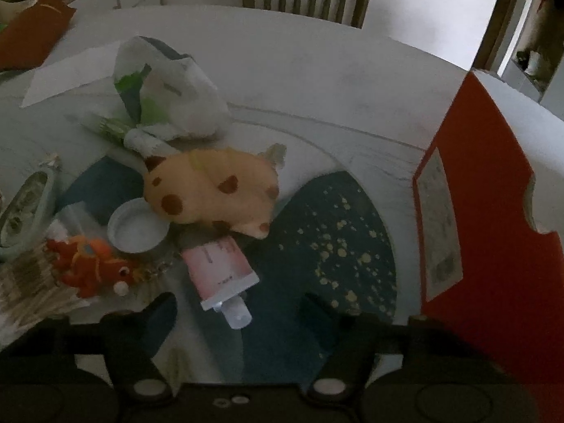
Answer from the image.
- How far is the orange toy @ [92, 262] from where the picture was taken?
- I'd say 15.0 cm.
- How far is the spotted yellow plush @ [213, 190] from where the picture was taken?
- I'd say 15.7 cm.
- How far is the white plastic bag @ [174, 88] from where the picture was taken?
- I'd say 19.4 cm.
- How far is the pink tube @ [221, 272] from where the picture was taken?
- I'd say 14.6 cm.
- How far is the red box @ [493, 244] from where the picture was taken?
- I'd say 10.4 cm.
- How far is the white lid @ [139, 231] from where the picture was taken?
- I'd say 17.5 cm.
